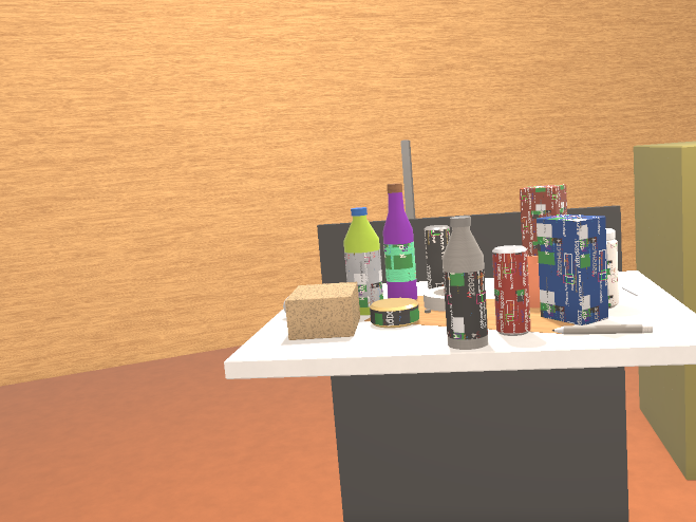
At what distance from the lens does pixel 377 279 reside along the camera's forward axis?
4.164 ft

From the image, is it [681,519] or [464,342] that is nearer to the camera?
[464,342]

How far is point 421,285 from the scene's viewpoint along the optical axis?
149.9 centimetres

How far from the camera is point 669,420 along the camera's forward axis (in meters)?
2.114

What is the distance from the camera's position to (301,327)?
44.76 inches

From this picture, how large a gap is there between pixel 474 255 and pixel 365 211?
0.326 m

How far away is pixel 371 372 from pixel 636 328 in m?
0.397

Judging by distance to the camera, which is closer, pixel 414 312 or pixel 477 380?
pixel 414 312

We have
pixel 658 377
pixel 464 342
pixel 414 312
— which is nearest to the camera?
pixel 464 342

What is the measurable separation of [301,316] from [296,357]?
0.108m

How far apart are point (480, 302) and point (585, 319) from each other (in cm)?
20.0

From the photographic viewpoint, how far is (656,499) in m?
1.888

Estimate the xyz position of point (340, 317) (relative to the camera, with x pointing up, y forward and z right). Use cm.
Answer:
(-9.2, 112.8, -1.2)

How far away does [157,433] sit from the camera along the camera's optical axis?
270.2 centimetres

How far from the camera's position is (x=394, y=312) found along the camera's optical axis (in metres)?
1.154

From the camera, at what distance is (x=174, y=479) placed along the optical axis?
7.533 ft

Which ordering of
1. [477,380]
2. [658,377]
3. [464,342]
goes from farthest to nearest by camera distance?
[658,377] → [477,380] → [464,342]

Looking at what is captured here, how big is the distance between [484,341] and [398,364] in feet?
0.427

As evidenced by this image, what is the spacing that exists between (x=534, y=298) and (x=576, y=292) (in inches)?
5.52

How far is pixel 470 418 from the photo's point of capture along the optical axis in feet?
5.894

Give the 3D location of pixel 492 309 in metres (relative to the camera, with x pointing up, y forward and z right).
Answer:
(-0.087, 1.233, 0.261)

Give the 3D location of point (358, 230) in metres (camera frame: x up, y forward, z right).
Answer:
(0.055, 1.256, 0.019)

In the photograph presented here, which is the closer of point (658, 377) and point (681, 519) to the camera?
point (681, 519)
